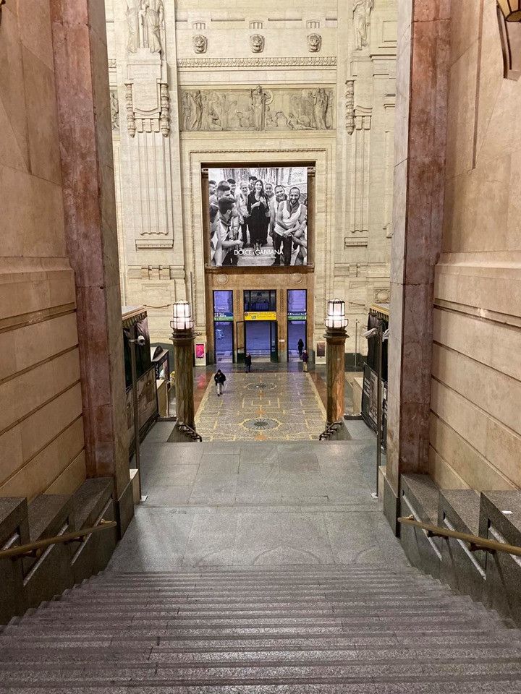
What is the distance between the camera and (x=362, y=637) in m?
2.74

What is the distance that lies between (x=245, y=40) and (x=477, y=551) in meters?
21.9

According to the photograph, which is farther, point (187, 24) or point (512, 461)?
point (187, 24)

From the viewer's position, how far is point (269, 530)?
5988 millimetres

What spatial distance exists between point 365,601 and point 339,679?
1.45m

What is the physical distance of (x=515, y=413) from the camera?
375cm

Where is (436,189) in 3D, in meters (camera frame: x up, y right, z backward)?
(1.69, 1.89, -5.36)

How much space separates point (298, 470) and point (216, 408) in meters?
8.51

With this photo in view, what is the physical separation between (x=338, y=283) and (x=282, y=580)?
1819cm

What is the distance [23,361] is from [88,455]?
1934 mm

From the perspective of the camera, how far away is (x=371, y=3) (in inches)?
767

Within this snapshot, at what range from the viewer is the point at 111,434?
567 cm

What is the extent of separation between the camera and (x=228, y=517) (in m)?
6.28

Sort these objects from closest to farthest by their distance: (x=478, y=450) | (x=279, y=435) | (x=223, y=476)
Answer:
(x=478, y=450) → (x=223, y=476) → (x=279, y=435)

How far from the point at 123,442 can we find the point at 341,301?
7415 millimetres

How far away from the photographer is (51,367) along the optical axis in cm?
472

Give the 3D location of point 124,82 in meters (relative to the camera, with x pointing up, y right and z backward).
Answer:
(10.76, -5.50, -20.30)

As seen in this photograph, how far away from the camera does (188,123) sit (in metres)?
20.9

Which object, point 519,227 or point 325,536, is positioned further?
point 325,536

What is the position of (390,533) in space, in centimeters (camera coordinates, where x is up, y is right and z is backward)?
(-219, 152, -585)

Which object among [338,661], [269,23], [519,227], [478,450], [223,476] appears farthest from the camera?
[269,23]

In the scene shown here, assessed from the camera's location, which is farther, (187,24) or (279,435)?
(187,24)

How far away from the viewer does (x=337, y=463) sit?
26.5 ft
